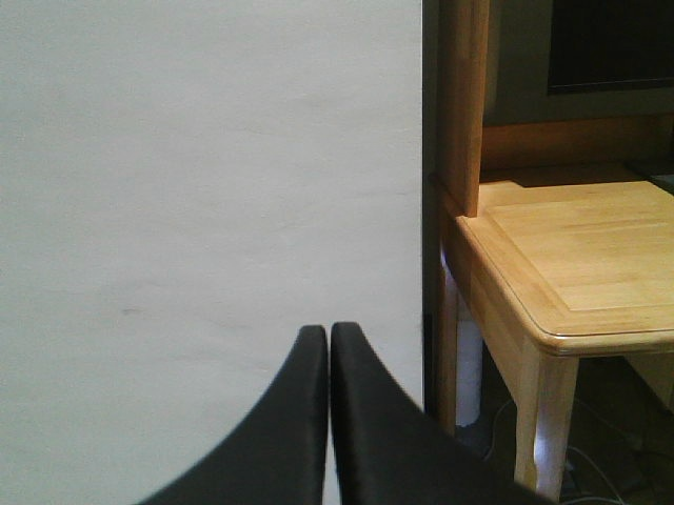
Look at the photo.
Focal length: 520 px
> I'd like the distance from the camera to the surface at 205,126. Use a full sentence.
Looking through the camera, the surface at 205,126 is about 28.2 in away.
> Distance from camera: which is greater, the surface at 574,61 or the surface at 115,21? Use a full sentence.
Checking the surface at 574,61 against the surface at 115,21, the farther from the camera turns out to be the surface at 574,61.
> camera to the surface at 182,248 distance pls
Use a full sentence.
The surface at 182,248 has a depth from the camera of 31.0 in.
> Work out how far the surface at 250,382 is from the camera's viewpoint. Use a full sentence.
The distance between the lens and the surface at 250,382 is 34.6 in.
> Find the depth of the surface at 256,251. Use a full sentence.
Measured from the camera, the surface at 256,251 is 31.1 in away.
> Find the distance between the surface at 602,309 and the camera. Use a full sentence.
The z-distance from the camera to the surface at 602,309 is 20.6 in.
